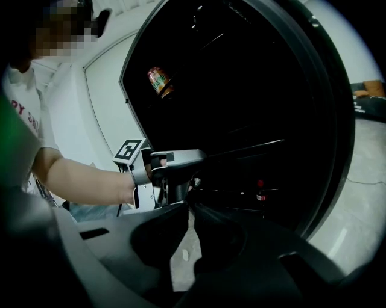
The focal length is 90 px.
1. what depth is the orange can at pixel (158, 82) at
The distance from the camera to the orange can at pixel (158, 82) comes out to 22.4 cm.
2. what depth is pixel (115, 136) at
The distance from the camera to pixel (115, 136) comes out to 81.0 cm.
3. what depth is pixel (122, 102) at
The distance from the camera to pixel (122, 102) comes out to 74.2 cm.
